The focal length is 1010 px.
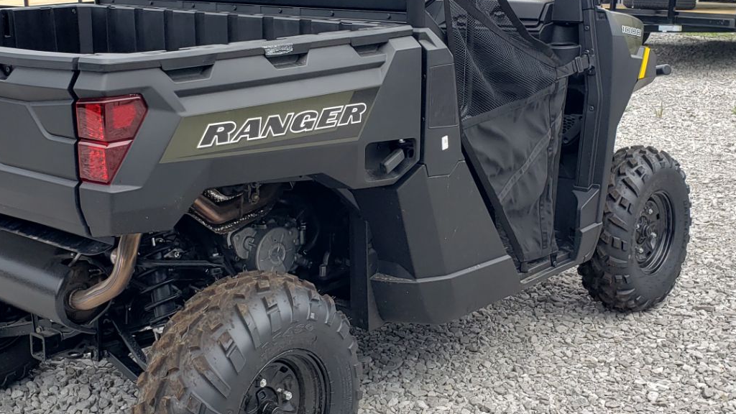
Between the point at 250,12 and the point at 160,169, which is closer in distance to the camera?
the point at 160,169

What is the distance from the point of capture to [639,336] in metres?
4.39

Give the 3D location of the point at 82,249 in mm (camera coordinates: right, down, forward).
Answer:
(-772, 112, 2734)

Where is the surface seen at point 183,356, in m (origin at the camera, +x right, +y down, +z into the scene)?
(-0.49, 0.40, 2.73)

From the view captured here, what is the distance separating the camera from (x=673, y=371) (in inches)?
159

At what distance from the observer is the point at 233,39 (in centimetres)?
356

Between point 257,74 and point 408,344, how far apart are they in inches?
74.0

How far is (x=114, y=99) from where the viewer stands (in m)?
2.40

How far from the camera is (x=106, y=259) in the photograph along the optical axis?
307cm

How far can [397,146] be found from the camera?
3.19m

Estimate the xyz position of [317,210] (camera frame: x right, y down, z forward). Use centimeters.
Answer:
(-18, 1, 349)

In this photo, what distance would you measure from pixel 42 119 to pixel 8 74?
7.4 inches

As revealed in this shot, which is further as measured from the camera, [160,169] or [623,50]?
[623,50]

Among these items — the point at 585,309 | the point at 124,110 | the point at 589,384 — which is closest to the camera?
the point at 124,110

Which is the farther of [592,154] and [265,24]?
[592,154]

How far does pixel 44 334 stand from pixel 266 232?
838 mm

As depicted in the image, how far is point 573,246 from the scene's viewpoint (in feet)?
13.5

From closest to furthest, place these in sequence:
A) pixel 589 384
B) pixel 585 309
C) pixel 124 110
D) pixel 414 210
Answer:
pixel 124 110
pixel 414 210
pixel 589 384
pixel 585 309

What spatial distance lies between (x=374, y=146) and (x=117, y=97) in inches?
38.2

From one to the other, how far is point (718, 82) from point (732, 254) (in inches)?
253

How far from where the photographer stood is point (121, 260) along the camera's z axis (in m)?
2.81

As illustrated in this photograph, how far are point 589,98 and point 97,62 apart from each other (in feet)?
7.56

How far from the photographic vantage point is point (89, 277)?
3052 mm
